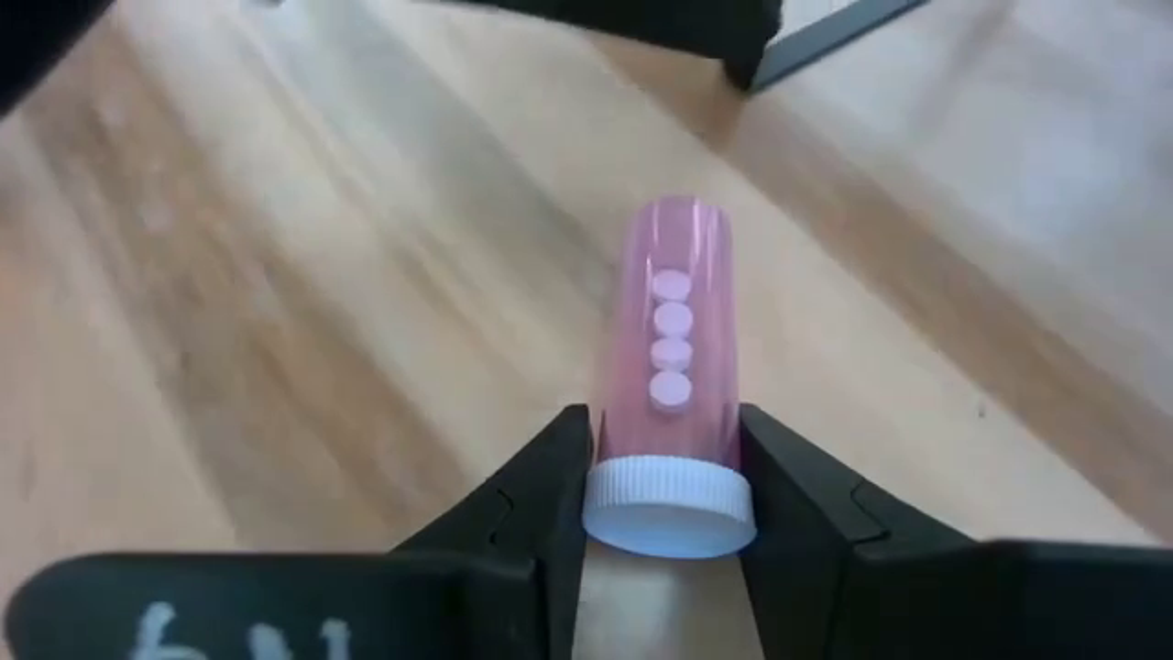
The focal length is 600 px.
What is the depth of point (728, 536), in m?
0.09
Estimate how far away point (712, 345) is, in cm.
10.2
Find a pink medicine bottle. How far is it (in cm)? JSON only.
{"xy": [669, 503], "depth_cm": 8.2}
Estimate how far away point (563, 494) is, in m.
0.07
